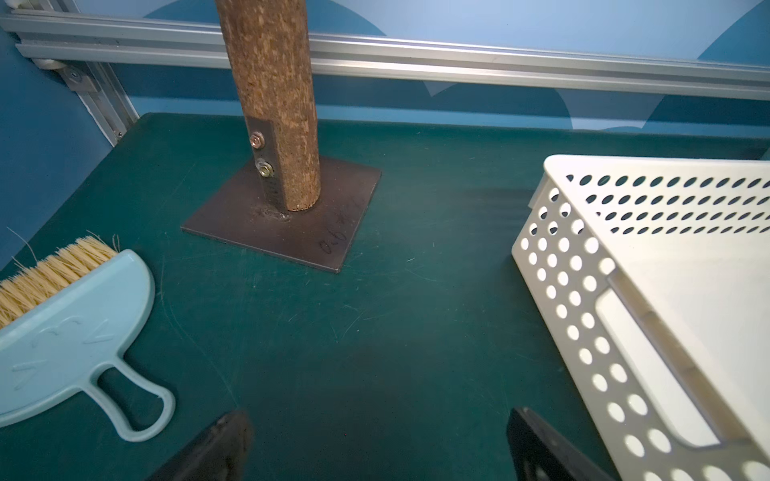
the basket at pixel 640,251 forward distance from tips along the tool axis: 0.160 m
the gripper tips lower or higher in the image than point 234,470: higher
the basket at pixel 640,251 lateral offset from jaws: right 0.238 m
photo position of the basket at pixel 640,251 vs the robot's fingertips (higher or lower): higher
